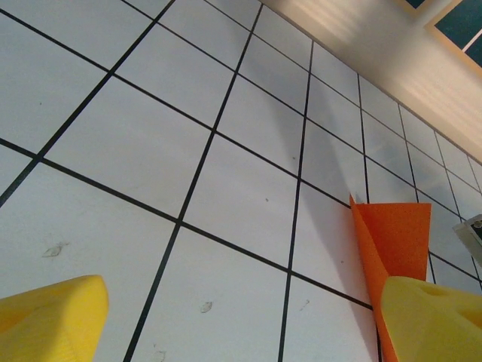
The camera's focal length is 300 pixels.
> Please find the distance between the orange paper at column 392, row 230 and the gripper's fingertips. Use cm.
23
